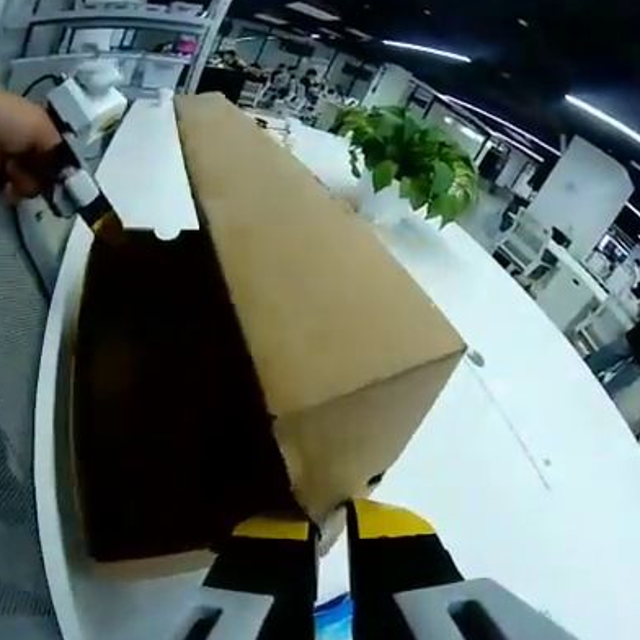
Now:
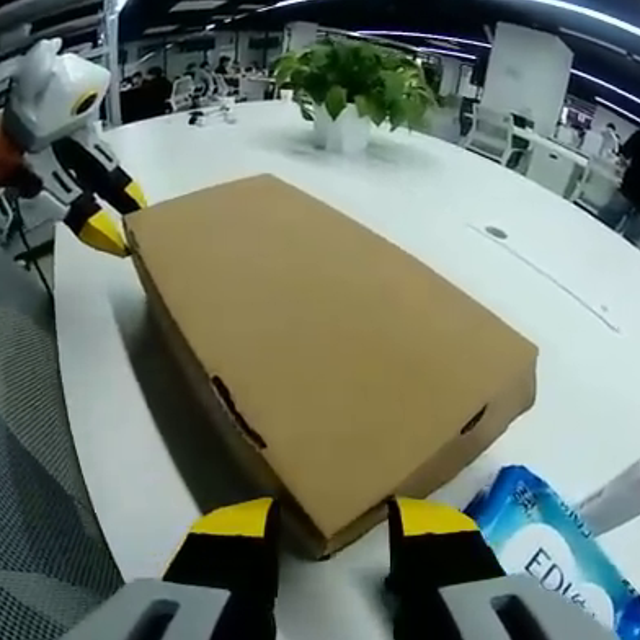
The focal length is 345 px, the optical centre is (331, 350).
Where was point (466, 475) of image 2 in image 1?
hidden
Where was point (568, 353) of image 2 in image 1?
[488, 500]
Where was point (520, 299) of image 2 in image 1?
[465, 435]
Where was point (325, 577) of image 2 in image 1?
hidden
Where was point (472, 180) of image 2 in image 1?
[481, 293]
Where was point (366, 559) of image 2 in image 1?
hidden
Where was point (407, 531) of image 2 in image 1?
on the gripper
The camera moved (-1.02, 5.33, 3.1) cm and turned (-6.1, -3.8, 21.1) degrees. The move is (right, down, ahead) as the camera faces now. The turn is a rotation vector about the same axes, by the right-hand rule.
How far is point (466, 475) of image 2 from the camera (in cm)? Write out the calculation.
In image 1: hidden, so can't triangulate
Estimated depth ~ 21.2 cm
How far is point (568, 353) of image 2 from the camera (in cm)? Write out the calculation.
In image 1: (488, 500)
Lens distortion: too large to triangulate
Estimated depth ~ 31.0 cm
